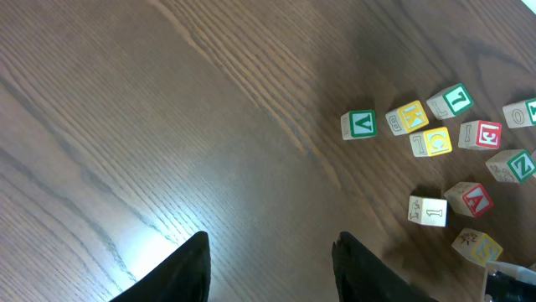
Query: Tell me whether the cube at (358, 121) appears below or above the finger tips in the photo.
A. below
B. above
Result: B
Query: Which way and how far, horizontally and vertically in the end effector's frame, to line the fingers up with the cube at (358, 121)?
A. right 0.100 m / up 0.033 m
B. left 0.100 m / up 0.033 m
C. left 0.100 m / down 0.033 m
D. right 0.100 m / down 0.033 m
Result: D
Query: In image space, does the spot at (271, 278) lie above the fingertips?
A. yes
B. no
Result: B
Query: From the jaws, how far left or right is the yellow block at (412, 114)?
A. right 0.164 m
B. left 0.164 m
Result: A
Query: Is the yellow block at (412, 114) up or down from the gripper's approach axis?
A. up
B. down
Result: B
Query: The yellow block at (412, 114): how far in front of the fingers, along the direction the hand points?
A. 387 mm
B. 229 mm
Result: B
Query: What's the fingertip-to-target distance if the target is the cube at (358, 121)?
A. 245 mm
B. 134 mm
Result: A
